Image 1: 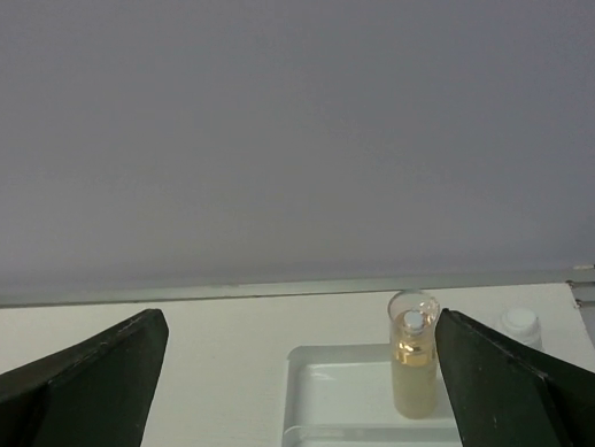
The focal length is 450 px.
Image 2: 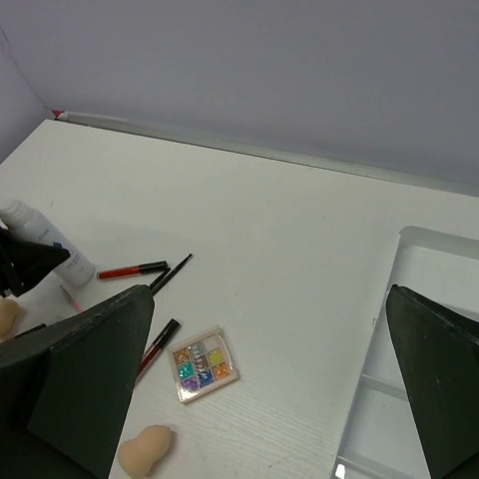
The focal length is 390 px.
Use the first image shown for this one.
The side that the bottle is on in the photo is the right.
